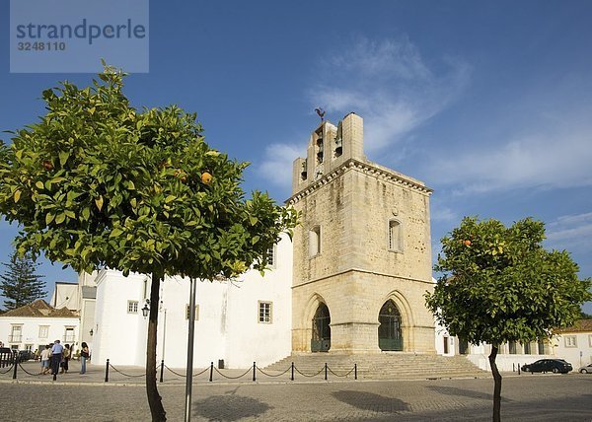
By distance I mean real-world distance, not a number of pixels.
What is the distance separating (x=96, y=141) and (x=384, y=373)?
66.2ft

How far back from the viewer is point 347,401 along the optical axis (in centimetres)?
1294

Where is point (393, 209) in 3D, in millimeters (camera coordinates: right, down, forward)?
(5495, -84, 27453)

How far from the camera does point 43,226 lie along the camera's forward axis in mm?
5008

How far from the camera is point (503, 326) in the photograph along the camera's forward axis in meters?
8.57

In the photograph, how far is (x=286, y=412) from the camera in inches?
424

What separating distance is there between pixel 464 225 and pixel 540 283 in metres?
1.74

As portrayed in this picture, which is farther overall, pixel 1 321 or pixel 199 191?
pixel 1 321

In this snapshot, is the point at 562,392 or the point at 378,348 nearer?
the point at 562,392

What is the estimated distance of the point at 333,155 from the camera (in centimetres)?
2891

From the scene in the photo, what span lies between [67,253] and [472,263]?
693 centimetres

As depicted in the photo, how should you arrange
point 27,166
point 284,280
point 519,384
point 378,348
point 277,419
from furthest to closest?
point 284,280
point 378,348
point 519,384
point 277,419
point 27,166

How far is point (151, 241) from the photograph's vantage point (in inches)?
186

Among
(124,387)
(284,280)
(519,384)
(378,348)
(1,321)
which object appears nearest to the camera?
(124,387)

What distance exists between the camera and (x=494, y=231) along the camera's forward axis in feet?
29.7

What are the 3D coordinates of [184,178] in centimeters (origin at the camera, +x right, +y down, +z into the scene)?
(-122, -35, 530)

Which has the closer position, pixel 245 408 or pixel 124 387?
pixel 245 408

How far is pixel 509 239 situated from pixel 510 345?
29562 mm

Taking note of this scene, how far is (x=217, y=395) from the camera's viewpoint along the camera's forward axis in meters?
13.7

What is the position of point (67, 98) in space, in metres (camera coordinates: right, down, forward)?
(-2.52, -1.25, 5.36)

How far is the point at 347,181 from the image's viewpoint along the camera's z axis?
26328 mm

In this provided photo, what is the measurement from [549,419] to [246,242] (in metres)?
8.19

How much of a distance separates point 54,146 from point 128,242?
4.01ft
